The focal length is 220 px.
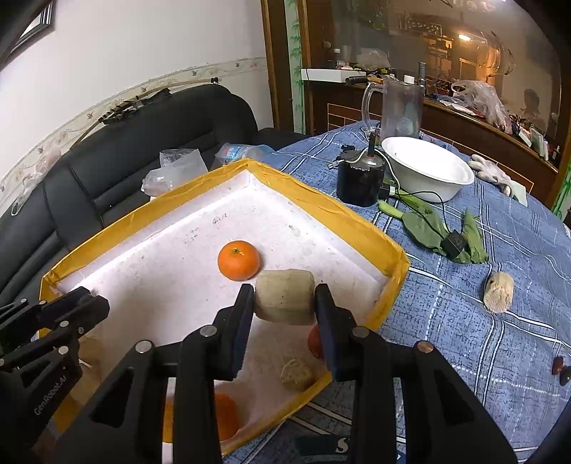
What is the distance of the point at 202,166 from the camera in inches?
23.41

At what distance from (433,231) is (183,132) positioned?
96.2cm

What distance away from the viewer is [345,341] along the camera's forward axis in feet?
0.229

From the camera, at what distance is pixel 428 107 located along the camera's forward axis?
546 millimetres

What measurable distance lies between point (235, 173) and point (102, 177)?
2.387ft

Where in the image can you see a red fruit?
[315, 341]

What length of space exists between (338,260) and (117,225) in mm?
235

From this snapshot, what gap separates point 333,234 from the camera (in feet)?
0.679

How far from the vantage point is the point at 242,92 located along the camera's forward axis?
1.138 metres

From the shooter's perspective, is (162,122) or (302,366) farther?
(162,122)

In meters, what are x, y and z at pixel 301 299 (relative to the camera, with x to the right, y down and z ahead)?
(0.009, 0.032, 0.106)

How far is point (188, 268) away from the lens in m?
0.199

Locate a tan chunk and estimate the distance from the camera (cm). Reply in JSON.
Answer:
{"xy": [284, 296], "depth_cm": 10.8}

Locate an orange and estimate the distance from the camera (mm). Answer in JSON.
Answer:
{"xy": [238, 259], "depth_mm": 174}

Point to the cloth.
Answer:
(482, 350)

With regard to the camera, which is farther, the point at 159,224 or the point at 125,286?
the point at 159,224

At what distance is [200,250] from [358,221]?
15.5 centimetres

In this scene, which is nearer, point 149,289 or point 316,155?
point 149,289

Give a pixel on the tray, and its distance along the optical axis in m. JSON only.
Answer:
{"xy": [321, 205], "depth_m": 0.209}

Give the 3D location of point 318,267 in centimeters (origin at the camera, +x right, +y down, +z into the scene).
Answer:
(3.2, 2.9, 19.5)

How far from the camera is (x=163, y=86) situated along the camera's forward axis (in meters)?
0.787

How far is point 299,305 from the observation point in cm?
10.5
